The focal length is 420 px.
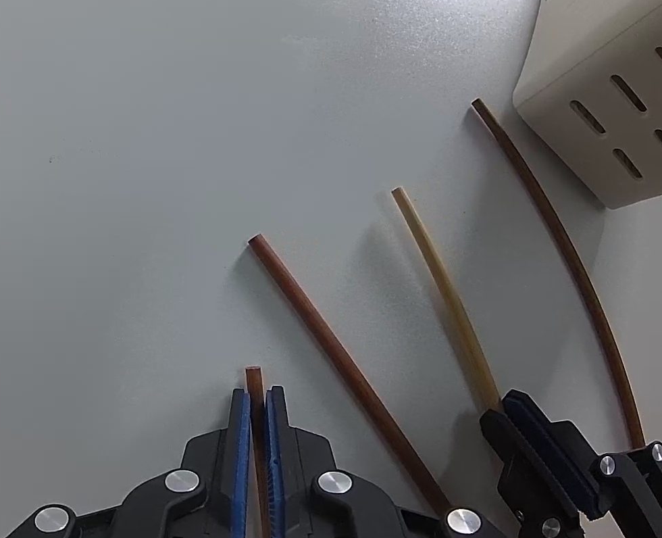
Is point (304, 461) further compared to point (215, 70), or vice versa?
point (215, 70)

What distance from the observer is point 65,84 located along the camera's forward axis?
148 millimetres

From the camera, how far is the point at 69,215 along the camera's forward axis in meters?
0.14

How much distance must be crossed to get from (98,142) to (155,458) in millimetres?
128

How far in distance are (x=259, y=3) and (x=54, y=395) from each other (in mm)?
201

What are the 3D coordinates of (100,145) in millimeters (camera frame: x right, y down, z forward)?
(-91, -52, 144)

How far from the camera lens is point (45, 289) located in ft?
0.43

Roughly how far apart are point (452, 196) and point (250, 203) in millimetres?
84

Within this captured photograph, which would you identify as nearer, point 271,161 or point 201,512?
point 201,512

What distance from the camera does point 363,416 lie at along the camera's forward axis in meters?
0.15

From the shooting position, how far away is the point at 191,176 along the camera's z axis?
15.0cm

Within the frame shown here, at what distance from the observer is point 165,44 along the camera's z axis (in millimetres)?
160

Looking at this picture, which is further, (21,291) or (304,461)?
(21,291)

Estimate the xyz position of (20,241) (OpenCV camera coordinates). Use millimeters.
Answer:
(-121, -14, 131)

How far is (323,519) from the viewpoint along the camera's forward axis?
0.253 feet

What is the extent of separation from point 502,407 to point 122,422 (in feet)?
0.49

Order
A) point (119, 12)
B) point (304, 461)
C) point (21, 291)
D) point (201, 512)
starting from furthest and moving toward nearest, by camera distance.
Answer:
point (119, 12)
point (21, 291)
point (304, 461)
point (201, 512)

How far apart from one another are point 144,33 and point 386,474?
0.22 meters

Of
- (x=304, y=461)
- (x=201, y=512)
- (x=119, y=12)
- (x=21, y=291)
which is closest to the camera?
(x=201, y=512)

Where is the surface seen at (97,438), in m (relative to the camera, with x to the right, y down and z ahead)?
(-0.086, 0.064, 0.128)

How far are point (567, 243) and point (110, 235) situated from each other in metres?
0.20

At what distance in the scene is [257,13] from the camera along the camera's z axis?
6.71 inches

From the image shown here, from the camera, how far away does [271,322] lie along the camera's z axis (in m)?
0.14
